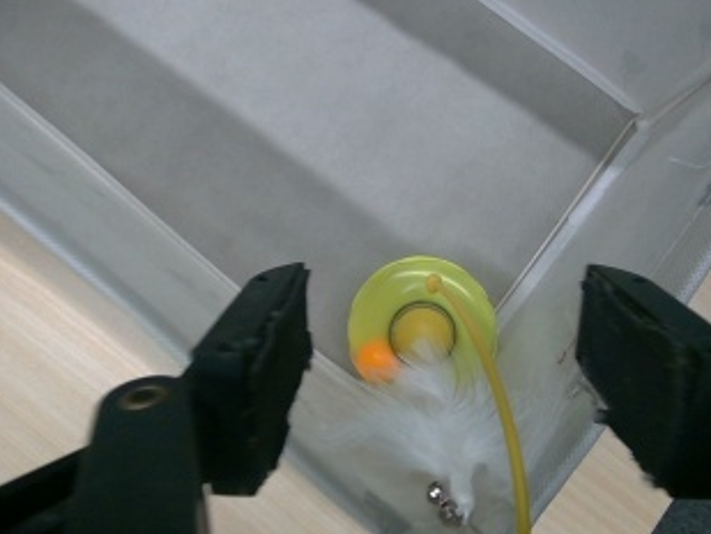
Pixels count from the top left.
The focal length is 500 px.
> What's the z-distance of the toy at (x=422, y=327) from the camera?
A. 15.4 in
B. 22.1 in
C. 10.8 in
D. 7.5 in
C
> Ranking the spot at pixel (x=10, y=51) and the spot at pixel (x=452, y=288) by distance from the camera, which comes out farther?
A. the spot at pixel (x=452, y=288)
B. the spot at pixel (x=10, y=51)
B
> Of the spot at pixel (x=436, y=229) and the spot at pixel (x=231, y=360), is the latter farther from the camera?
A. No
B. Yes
A
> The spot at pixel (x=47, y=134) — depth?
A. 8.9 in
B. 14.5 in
B
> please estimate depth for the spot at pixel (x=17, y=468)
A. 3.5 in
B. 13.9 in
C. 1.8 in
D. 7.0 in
B
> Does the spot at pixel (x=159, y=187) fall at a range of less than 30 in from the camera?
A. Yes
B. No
A
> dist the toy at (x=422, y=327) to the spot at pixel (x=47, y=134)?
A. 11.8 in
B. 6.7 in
A
